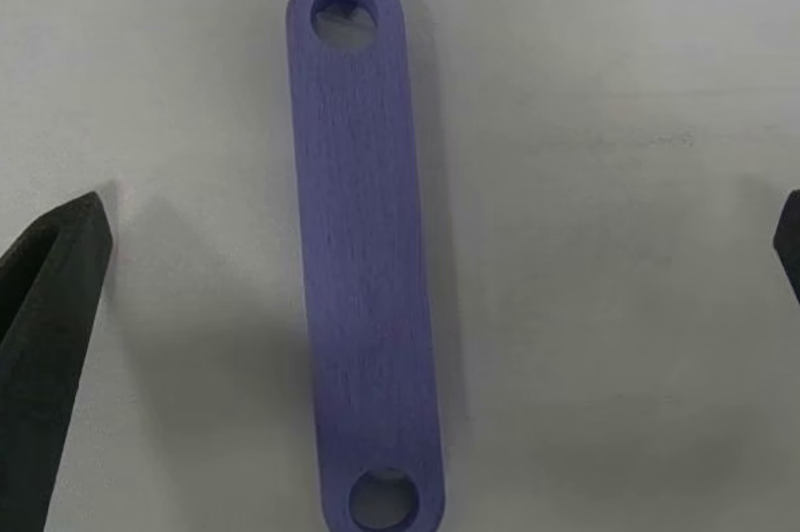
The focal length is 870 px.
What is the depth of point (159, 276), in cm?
13.2
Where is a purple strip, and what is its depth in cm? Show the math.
Position in the image: (355, 135)
Opposite edges: (304, 267), (422, 258)
Apparent span = √((422 − 304)² + (267 − 258)²) = 118 px
True span ≈ 1.7 cm
Depth = focal length × true span ÷ apparent span = 870 × 1.7 ÷ 118 = 12.5 cm
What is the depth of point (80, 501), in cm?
12.9
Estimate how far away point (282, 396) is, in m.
0.132
